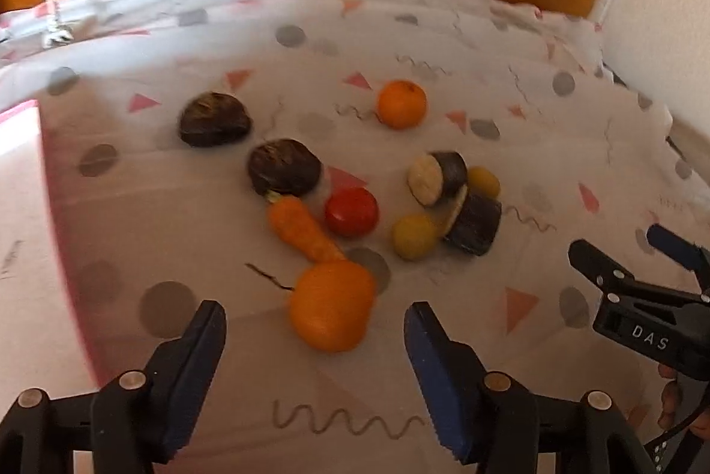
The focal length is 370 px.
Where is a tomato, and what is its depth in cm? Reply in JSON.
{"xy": [351, 211], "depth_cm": 19.4}
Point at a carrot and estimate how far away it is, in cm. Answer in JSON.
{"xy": [303, 229], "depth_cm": 18.8}
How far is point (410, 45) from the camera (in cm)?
35.2
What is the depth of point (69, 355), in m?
0.138
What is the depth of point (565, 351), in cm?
17.0
